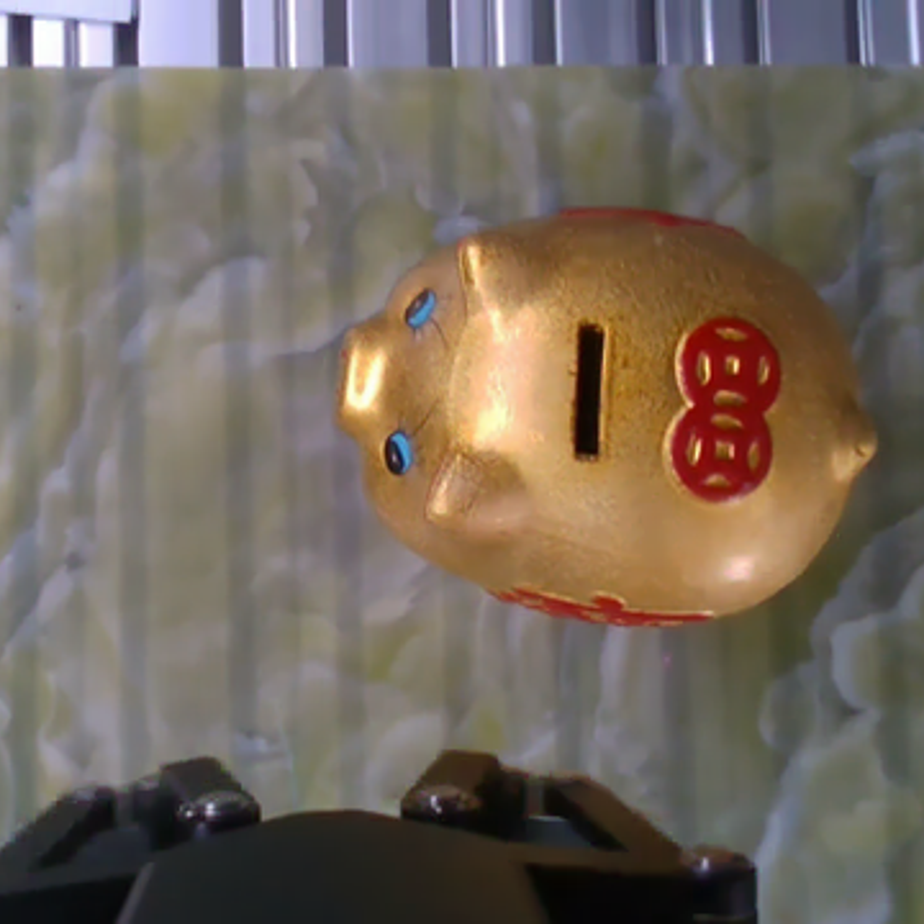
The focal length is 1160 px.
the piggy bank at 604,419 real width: 5.9 inches
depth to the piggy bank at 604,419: 12.3 inches
